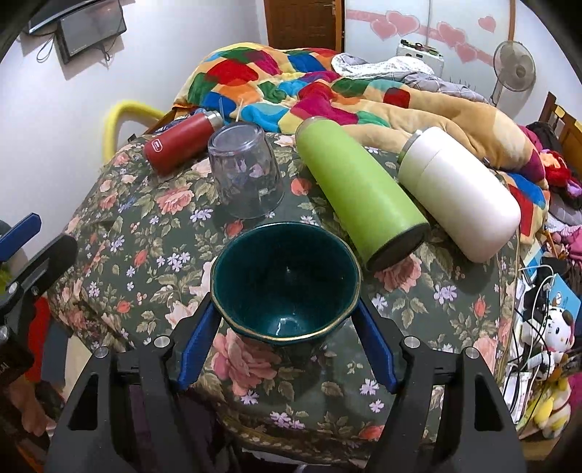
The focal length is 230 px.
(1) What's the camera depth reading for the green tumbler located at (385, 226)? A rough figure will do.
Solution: 15cm.
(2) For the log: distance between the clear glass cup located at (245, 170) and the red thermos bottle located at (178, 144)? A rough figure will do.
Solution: That's roughly 16cm.
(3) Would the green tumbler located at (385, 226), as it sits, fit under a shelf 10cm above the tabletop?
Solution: Yep
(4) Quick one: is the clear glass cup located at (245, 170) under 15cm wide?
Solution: Yep
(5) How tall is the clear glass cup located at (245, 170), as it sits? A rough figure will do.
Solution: It's 8cm tall.
